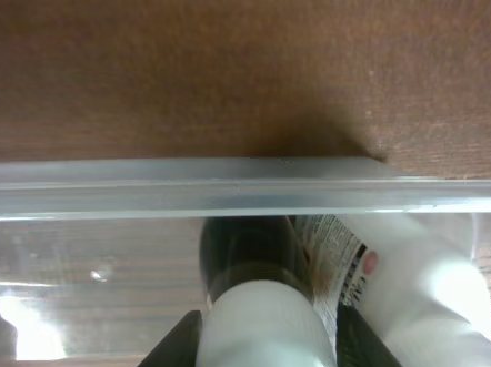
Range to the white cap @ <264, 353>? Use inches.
2.7 inches.

